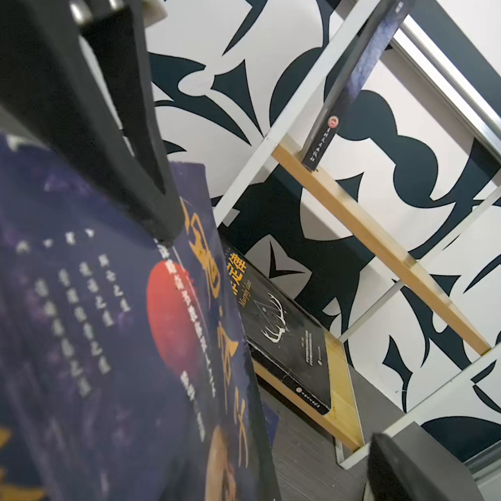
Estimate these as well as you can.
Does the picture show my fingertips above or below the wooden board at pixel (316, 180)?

Below

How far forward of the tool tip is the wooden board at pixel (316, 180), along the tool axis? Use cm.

21.0 centimetres

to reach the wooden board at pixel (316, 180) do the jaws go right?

Yep

